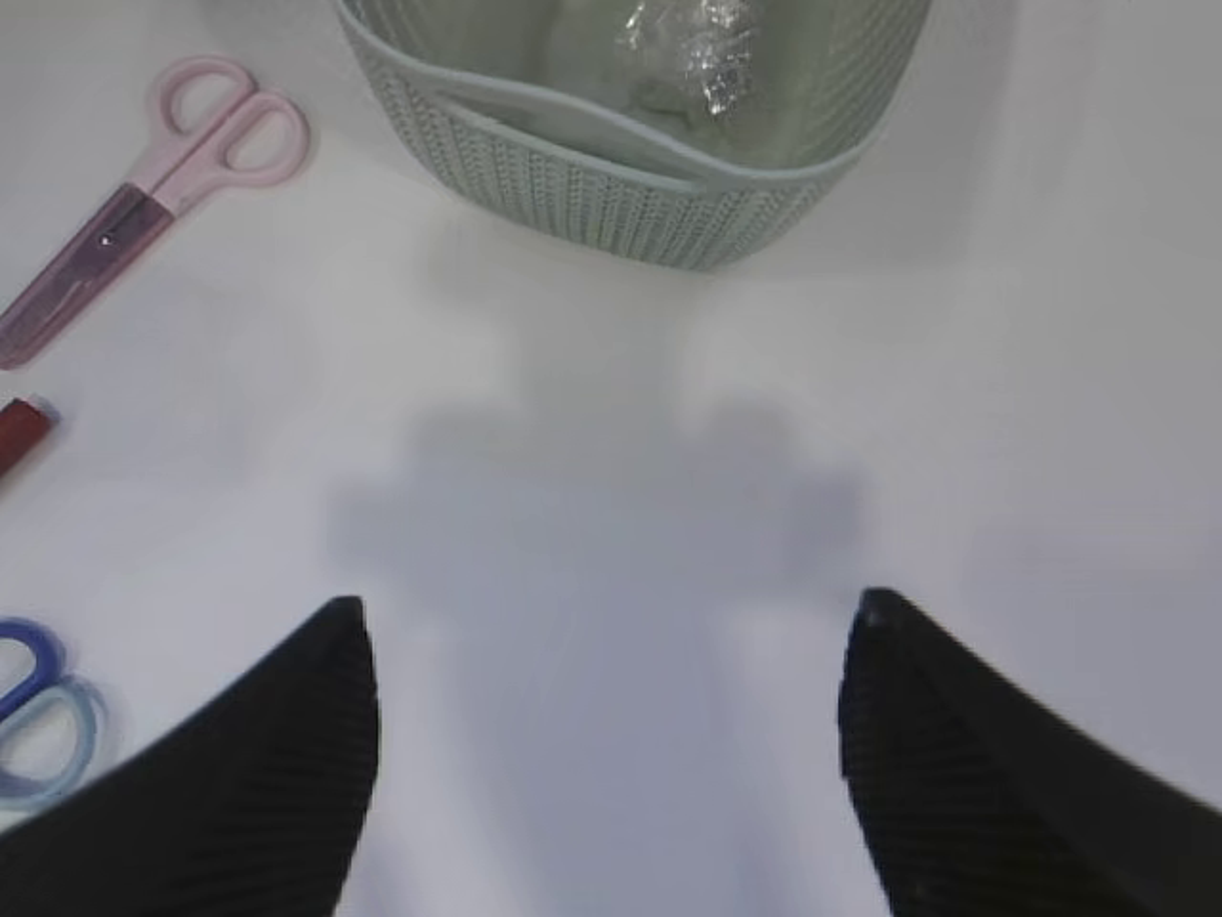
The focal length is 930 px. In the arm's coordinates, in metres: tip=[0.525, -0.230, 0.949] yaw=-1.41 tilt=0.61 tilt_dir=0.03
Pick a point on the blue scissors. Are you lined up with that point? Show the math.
Blue scissors: pixel (31, 698)
Going straight down, the gripper lands at: (545, 604)
Offset right in the picture ≈ -0.139 m
Offset up in the picture ≈ -0.024 m
Picture right, in the arm's axes = (cos(yaw), sin(yaw)) = (cos(-1.41), sin(-1.41)) = (0.160, -0.987)
Picture up, in the arm's axes = (-sin(yaw), cos(yaw)) = (0.987, 0.160)
Move = offset right × picture right + offset up × picture up = -0.139 × (0.160, -0.987) + (-0.024) × (0.987, 0.160) = (-0.046, 0.133) m
Target = tip + move = (0.525, -0.230) + (-0.046, 0.133) = (0.479, -0.097) m
Length of the move = √((-0.046)² + 0.133²) = 0.141 m
Lined up (within 0.02 m)? 0.141 ≥ 0.02, so no
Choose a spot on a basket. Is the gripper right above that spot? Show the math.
Basket: pixel (659, 201)
Going straight down, the gripper lands at: (545, 604)
Offset right in the picture ≈ 0.027 m
Offset up in the picture ≈ 0.105 m
Picture right, in the arm's axes = (cos(yaw), sin(yaw)) = (cos(-1.41), sin(-1.41)) = (0.160, -0.987)
Picture up, in the arm's axes = (-sin(yaw), cos(yaw)) = (0.987, 0.160)
Move = offset right × picture right + offset up × picture up = 0.027 × (0.160, -0.987) + 0.105 × (0.987, 0.160) = (0.108, -0.010) m
Target = tip + move = (0.525, -0.230) + (0.108, -0.010) = (0.633, -0.240) m
Length of the move = √(0.108² + (-0.010)²) = 0.108 m
Lined up (within 0.02 m)? 0.108 ≥ 0.02, so no
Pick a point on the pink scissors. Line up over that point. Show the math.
Pink scissors: pixel (184, 163)
Going straight down, the gripper lands at: (545, 604)
Offset right in the picture ≈ -0.116 m
Offset up in the picture ≈ 0.139 m
Picture right, in the arm's axes = (cos(yaw), sin(yaw)) = (cos(-1.41), sin(-1.41)) = (0.160, -0.987)
Picture up, in the arm's axes = (-sin(yaw), cos(yaw)) = (0.987, 0.160)
Move = offset right × picture right + offset up × picture up = -0.116 × (0.160, -0.987) + 0.139 × (0.987, 0.160) = (0.119, 0.137) m
Target = tip + move = (0.525, -0.230) + (0.119, 0.137) = (0.644, -0.093) m
Length of the move = √(0.119² + 0.137²) = 0.181 m
Lined up before the move (within 0.02 m)? 0.181 ≥ 0.02, so no
